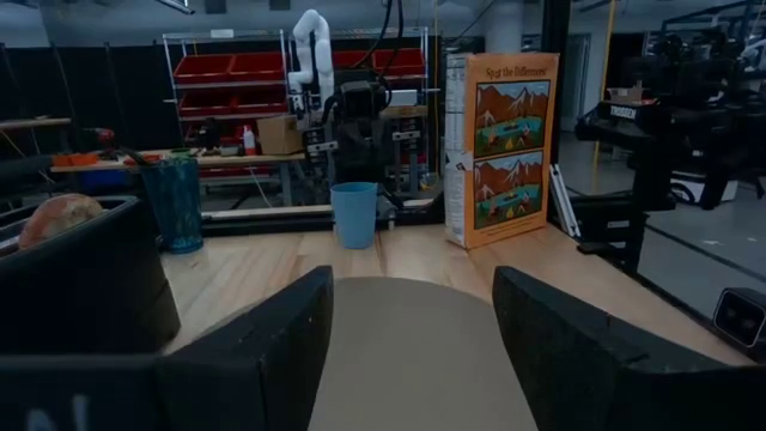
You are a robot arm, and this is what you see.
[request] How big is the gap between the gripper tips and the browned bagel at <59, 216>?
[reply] 0.361 m
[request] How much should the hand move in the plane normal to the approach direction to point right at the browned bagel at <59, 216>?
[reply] left by 0.289 m, down by 0.054 m
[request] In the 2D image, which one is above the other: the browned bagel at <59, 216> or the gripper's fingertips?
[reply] the browned bagel at <59, 216>
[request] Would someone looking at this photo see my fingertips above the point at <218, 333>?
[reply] yes
